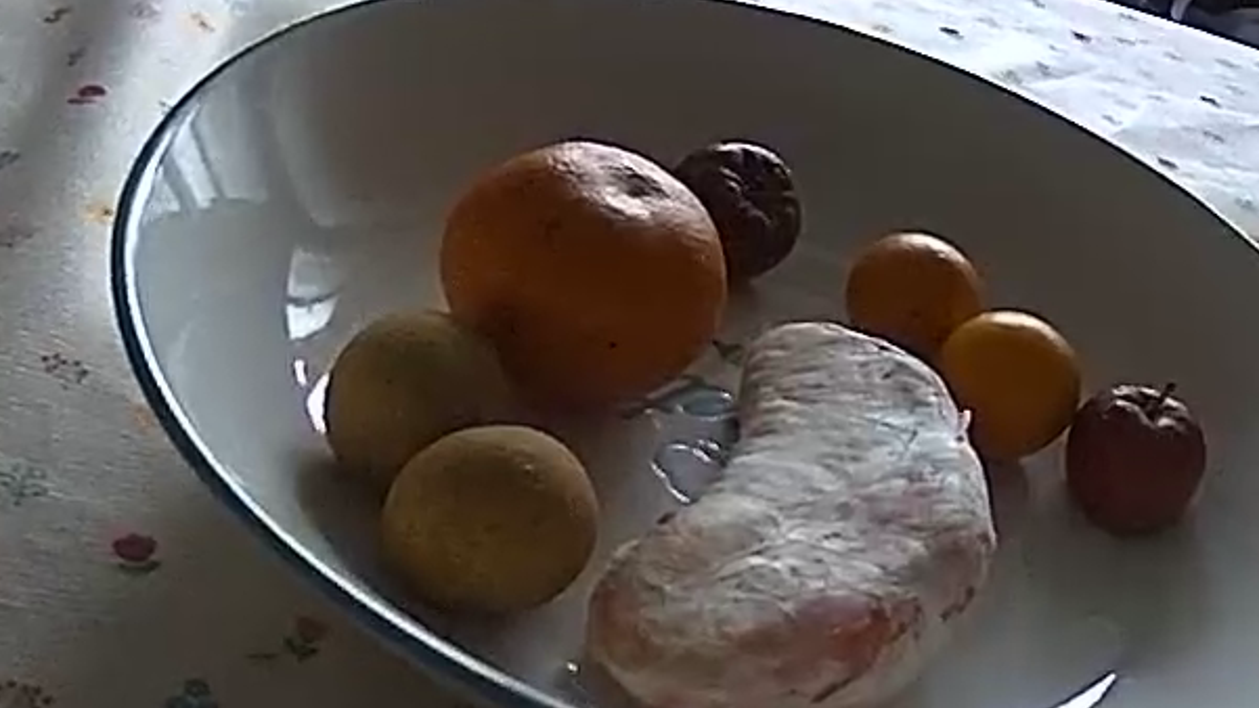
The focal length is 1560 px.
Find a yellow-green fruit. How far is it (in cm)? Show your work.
Pixel: (491, 520)
Opposite edges: (382, 520), (598, 520)
Span in the image = 598 − 382 = 216 px
Actual span ≈ 2.8 cm
Distance = focal length × actual span / span in the image = 1560 × 2.8 / 216 = 20.2 cm
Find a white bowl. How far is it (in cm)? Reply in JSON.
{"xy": [1119, 681], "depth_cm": 23.3}
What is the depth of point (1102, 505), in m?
0.262
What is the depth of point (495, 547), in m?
0.198
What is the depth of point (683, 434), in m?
0.253
